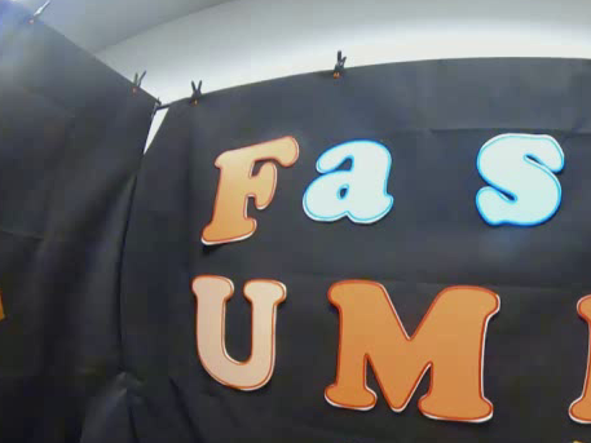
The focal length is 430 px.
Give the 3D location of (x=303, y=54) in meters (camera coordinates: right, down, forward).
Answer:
(-0.020, -0.580, 1.205)

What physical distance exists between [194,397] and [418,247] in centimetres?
65.4

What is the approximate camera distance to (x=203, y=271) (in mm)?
932

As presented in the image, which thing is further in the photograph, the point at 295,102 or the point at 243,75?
the point at 243,75

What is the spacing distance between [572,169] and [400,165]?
0.309 meters

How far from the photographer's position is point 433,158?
70.8cm

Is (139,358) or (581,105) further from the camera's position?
(139,358)

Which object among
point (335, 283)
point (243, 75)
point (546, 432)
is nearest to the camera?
point (546, 432)

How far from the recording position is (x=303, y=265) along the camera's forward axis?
2.596 feet

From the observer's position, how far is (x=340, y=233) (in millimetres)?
767

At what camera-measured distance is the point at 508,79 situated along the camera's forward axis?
2.198ft

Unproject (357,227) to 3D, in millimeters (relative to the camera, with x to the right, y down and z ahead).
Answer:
(113, 14, 751)

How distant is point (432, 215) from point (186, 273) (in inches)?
23.82

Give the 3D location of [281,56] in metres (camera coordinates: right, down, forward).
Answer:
(-0.090, -0.592, 1.246)

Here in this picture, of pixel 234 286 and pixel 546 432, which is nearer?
pixel 546 432

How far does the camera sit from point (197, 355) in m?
0.911

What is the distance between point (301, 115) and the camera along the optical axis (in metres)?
0.887

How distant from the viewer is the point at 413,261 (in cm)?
67.7

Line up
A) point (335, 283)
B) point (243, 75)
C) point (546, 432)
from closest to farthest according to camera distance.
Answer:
point (546, 432) < point (335, 283) < point (243, 75)

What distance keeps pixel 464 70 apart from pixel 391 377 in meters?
0.670

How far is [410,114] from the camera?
0.753 metres

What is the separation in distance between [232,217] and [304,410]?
47.6 centimetres

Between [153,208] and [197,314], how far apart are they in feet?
1.085
